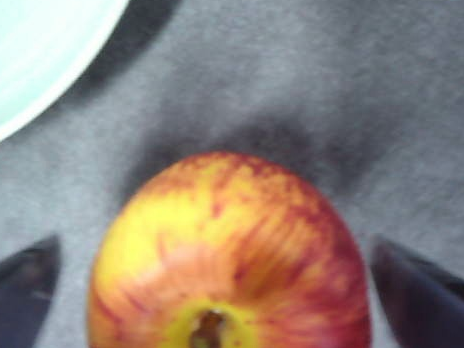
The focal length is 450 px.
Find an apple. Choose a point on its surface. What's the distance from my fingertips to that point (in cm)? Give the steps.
Where the fingertips would meet: pixel (217, 246), depth ~ 13.4 cm
Apple: pixel (225, 271), depth ~ 9.0 cm
Ahead = object depth - fingertip depth = 9.0 - 13.4 = -4.4 cm
Right of the fingertips ~ 0.2 cm
Down from the fingertips ~ -0.4 cm
Distance = sqrt(ahead**2 + right**2 + down**2) = sqrt((-4.4)**2 + 0.2**2 + (-0.4)**2) = 4.4 cm
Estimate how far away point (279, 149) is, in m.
0.15
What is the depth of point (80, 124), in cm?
15.4
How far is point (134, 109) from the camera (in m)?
0.15
